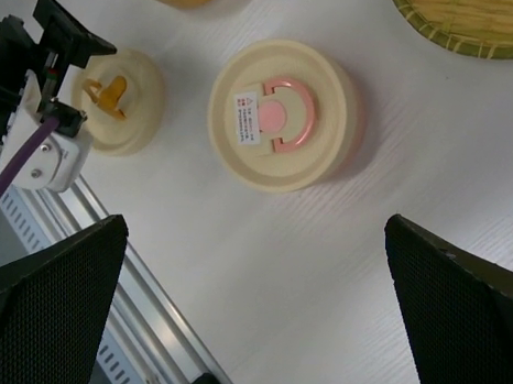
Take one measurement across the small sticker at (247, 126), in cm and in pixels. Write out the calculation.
True span ≈ 4.0 cm
Opposite edges: (244, 92), (249, 145)
Span in pixels = sqrt((249 - 244)^2 + (145 - 92)^2) = 53 px
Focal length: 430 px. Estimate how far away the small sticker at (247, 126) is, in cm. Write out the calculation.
Depth = focal length * true span / span in pixels = 430 * 4.0 / 53 = 32.5 cm
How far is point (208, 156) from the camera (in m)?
0.42
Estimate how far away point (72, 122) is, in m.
0.28
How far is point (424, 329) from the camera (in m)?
0.12
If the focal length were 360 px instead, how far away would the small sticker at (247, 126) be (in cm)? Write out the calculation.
Depth = focal length * true span / span in pixels = 360 * 4.0 / 53 = 27.2 cm
